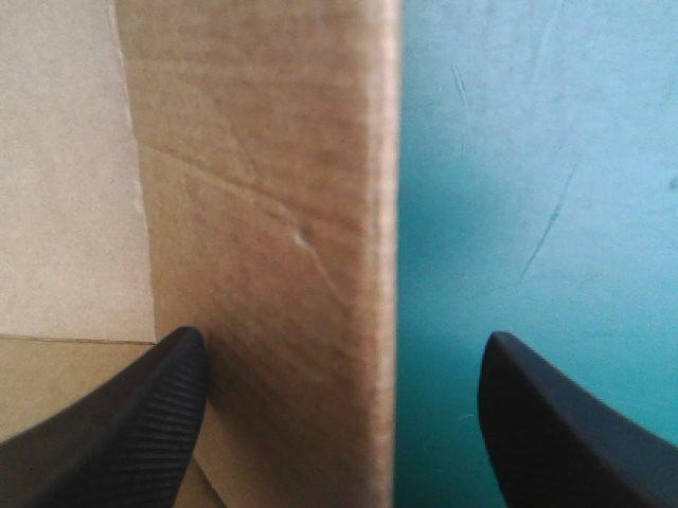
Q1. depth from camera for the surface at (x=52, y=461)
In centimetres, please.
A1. ~6.8 centimetres

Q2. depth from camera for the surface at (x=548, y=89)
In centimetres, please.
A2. ~16.4 centimetres

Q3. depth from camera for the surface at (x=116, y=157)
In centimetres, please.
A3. ~17.8 centimetres

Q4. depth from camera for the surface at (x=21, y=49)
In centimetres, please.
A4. ~17.1 centimetres

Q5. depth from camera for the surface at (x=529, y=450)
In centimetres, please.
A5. ~9.5 centimetres

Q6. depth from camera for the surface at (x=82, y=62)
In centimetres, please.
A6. ~17.1 centimetres

